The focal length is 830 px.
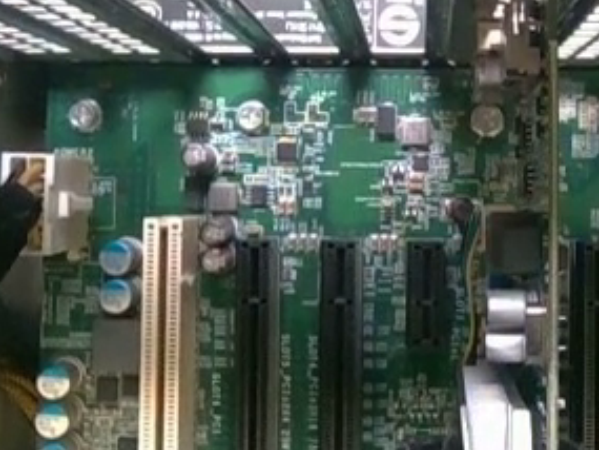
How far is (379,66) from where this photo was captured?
0.21 meters

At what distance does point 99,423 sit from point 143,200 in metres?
0.06

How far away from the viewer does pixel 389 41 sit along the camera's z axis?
20.4 cm

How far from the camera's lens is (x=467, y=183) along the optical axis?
0.20 m

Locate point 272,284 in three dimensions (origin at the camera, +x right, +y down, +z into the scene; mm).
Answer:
(-6, 14, 209)

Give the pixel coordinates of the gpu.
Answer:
(509,337)

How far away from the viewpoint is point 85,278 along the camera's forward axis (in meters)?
0.22

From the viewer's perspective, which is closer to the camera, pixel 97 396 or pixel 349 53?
pixel 349 53

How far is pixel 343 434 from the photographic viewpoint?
0.21m

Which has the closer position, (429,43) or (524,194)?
(429,43)

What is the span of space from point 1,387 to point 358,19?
12.5 centimetres

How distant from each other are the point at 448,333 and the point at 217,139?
0.07 metres

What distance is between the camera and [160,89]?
0.703 feet

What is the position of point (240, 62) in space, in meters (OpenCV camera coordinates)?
(-0.014, -0.041, 0.210)

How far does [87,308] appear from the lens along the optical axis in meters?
0.22

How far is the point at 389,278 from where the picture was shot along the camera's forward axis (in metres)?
0.21

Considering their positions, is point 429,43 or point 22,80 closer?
point 429,43

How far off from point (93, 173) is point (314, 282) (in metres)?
0.06
